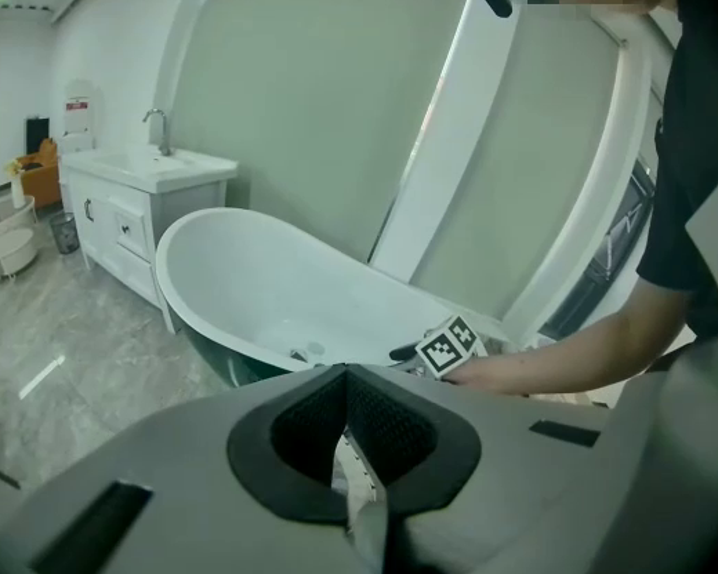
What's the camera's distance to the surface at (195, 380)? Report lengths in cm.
It's roughly 78.0 cm from the lens.

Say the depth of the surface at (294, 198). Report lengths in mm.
About 1070 mm from the camera.

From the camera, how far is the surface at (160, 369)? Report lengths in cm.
About 72.7 cm from the camera.

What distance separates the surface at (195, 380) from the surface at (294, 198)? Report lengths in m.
approx 1.071 m

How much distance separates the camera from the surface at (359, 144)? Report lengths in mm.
Close to 899 mm.

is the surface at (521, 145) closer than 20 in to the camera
No.

